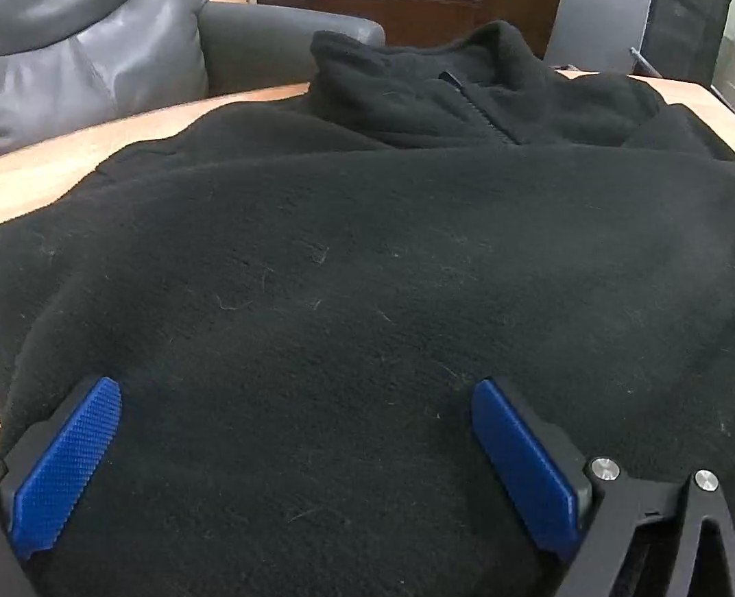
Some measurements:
- need distance the surface at (x=363, y=123) to the surface at (x=375, y=16)
- About 104.6cm.
- The surface at (x=236, y=502) vs the surface at (x=440, y=253): is the first one farther from the camera? (Y/N)
- N.
- Estimate the distance between the camera and the surface at (x=363, y=123).
- About 18.6cm.
- From where the camera stands, is the surface at (x=375, y=16) or the surface at (x=100, y=421) closer?
- The surface at (x=100, y=421).
